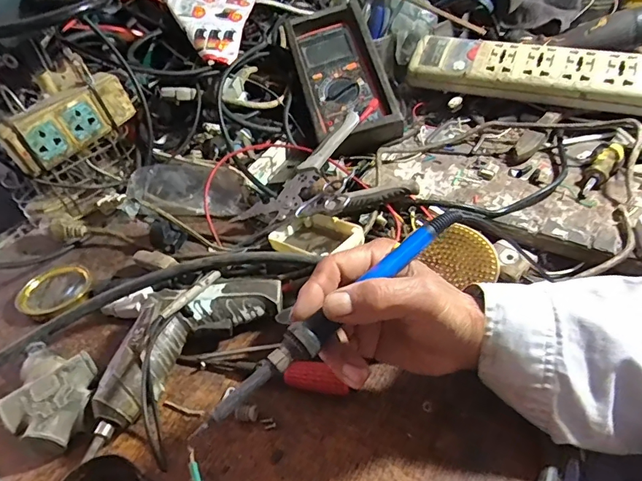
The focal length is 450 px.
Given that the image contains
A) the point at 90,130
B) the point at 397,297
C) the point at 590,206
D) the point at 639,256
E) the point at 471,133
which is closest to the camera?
the point at 397,297

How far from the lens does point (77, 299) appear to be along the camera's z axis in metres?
0.456

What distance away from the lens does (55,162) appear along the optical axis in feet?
1.630

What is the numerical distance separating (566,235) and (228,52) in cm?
46.1

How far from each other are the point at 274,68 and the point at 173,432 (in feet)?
1.617

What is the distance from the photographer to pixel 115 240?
53.0 centimetres

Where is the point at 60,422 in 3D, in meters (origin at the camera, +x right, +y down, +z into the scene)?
(-0.189, 0.132, 0.340)

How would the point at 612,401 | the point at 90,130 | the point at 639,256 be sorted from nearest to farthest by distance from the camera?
the point at 612,401 < the point at 639,256 < the point at 90,130

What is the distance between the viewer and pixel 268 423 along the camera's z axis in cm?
35.2

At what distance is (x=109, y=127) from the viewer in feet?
1.733

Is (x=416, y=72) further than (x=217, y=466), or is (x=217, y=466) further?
(x=416, y=72)

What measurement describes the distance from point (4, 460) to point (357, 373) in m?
0.285

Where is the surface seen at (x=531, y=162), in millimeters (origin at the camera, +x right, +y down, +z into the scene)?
(253, -93, 533)

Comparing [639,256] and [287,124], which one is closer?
[639,256]

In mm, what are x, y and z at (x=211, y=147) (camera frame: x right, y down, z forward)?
(-136, -117, 577)

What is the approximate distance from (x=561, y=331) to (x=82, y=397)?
350mm

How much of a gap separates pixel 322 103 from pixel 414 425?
0.405m

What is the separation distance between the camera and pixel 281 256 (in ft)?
1.368

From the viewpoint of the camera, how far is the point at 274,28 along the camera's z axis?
709 mm

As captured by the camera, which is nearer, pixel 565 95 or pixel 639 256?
pixel 639 256

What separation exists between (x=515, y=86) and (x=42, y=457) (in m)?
0.628

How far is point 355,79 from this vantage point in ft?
1.972

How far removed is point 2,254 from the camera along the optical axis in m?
0.531
